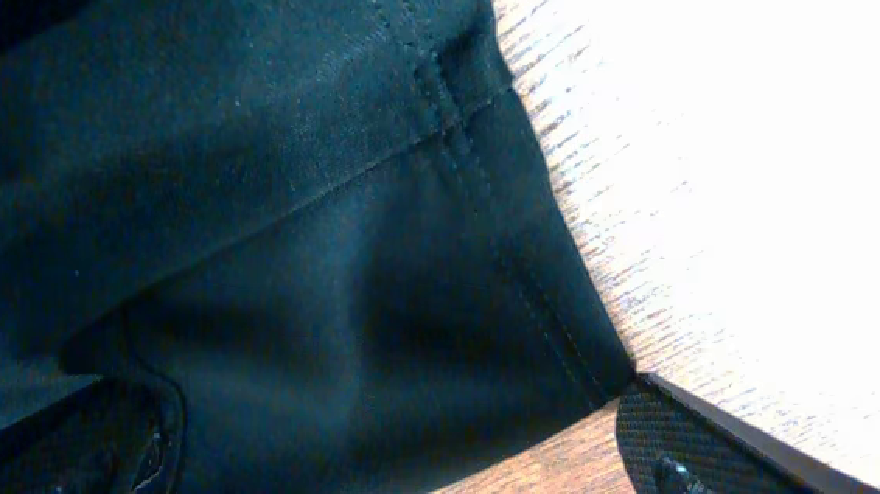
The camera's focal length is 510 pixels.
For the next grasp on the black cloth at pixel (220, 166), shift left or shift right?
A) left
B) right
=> A) left
